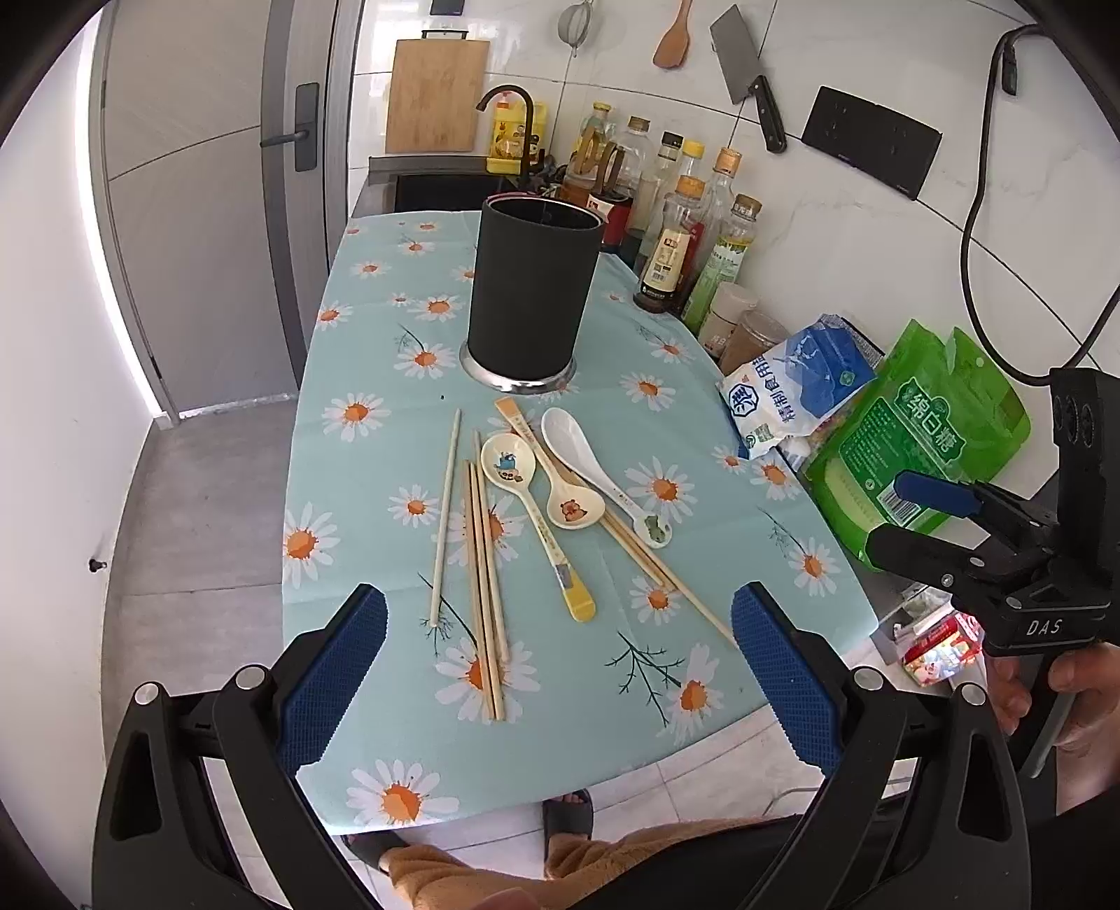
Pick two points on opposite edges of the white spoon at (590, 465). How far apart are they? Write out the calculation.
Physical size ≈ 13.9 cm
Edge pixels: (544, 414), (663, 546)
Size in pixels = √((663 − 544)² + (546 − 414)²) = 178 px
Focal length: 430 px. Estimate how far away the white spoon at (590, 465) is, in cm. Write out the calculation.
Distance = focal length × physical size ÷ size in pixels = 430 × 13.9 ÷ 178 = 33.6 cm
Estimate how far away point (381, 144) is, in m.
0.879
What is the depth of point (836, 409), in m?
0.357
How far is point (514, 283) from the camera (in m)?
0.325
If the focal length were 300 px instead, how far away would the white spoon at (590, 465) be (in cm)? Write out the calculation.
Distance = focal length × physical size ÷ size in pixels = 300 × 13.9 ÷ 178 = 23.4 cm
